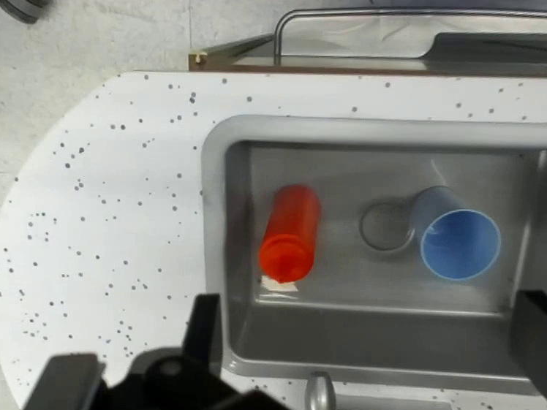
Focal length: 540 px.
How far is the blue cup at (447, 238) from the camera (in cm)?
32.2
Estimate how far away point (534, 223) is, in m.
0.372
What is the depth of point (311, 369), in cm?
36.7
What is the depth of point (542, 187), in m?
0.364
